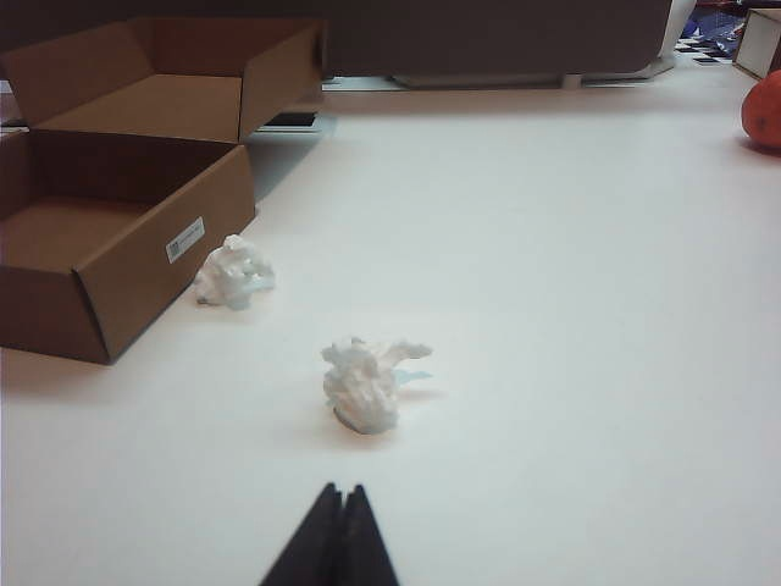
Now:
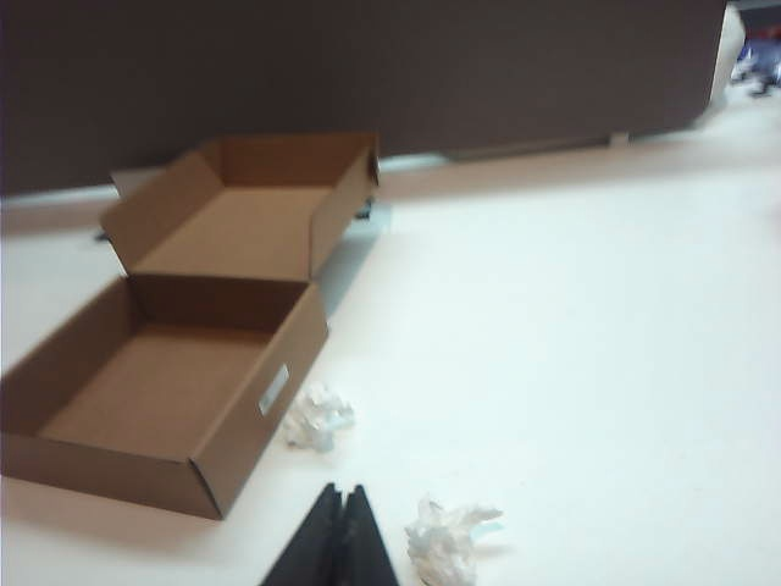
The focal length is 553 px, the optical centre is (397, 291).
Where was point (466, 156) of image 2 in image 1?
[418, 85]
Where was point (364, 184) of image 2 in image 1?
[308, 70]
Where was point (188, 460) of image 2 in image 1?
[72, 272]
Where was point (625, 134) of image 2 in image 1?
[577, 77]
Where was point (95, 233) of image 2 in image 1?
[3, 121]
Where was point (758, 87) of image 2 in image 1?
[704, 56]
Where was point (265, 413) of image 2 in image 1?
[173, 261]
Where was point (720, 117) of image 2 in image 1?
[669, 74]
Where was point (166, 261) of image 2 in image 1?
[76, 122]
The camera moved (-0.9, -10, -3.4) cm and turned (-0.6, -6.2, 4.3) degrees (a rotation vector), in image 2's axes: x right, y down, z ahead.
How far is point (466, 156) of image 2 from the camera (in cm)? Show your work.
Match in image 1: (418, 85)
Lens distortion: small
Without the rotation = (418, 85) rotated by (0.6, 6.2, -4.3) degrees = (463, 73)
Disparity in y = 73 - 156 = -83 px
Pixels from centre = 73 - 291 = -218 px
Depth = (focal length × move down - pixels from centre × move ahead) / disparity = (553 × (-10) - (-218) × (-3.4)) / (-83) = (-5530 - 741.2) / (-83) = -6271.2 / (-83) = 75.6 cm
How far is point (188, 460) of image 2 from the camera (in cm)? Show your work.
Match in image 1: (72, 272)
Lens distortion: small
Without the rotation = (72, 272) rotated by (0.6, 6.2, -4.3) degrees = (147, 288)
Disparity in y = 288 - 460 = -172 px
Pixels from centre = 288 - 291 = -3 px
Depth = (focal length × move down - pixels from centre × move ahead) / disparity = (553 × (-10) - (-3) × (-3.4)) / (-172) = (-5530 - 10.2) / (-172) = -5540.2 / (-172) = 32.2 cm
